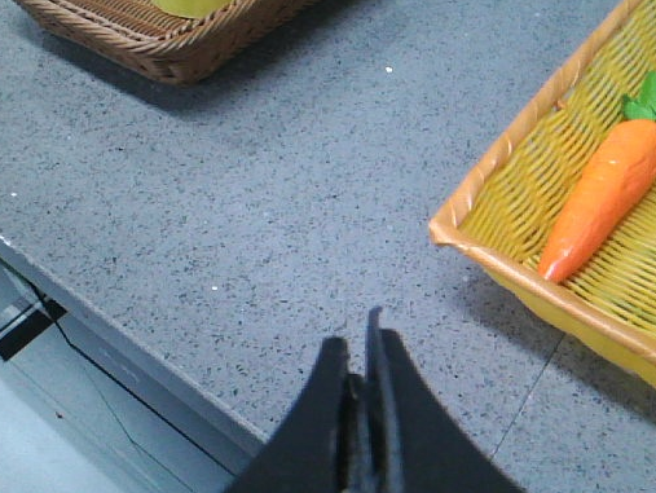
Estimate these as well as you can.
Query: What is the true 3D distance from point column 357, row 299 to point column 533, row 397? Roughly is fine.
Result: roughly 107 millimeters
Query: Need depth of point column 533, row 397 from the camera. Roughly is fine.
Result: roughly 323 millimeters
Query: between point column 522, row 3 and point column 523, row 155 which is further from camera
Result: point column 522, row 3
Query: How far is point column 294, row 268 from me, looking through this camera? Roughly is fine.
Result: roughly 382 millimeters
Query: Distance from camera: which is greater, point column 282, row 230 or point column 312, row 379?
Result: point column 282, row 230
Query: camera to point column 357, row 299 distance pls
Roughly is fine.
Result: roughly 366 millimeters
